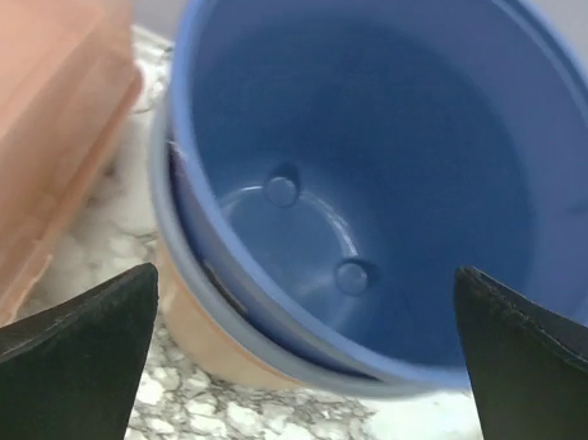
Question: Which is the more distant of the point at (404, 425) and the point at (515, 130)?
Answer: The point at (404, 425).

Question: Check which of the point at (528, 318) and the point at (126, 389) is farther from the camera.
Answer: The point at (126, 389).

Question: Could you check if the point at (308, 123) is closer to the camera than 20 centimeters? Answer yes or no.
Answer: No.

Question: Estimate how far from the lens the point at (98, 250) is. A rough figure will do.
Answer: About 49 centimeters.

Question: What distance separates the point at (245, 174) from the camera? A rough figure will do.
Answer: About 48 centimeters.

